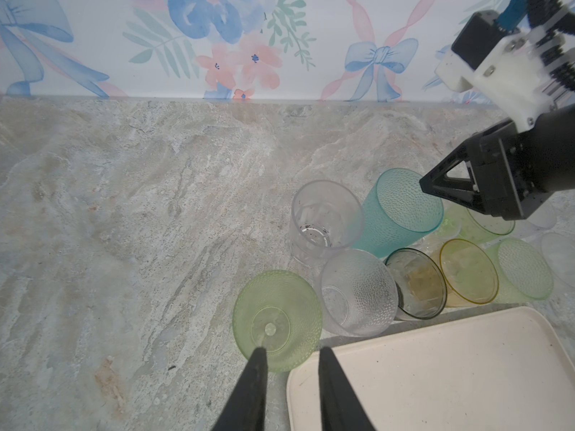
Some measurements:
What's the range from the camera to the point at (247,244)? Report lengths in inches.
About 13.3 inches from the camera.
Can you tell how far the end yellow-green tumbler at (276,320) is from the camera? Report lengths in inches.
Maybe 8.1 inches.
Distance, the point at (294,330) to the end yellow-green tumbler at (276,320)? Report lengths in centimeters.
It comes to 1.7 centimeters.
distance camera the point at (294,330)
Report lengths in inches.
8.0 inches from the camera.
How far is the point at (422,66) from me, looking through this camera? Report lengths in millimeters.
It's roughly 503 millimeters from the lens.
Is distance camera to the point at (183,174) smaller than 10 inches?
no
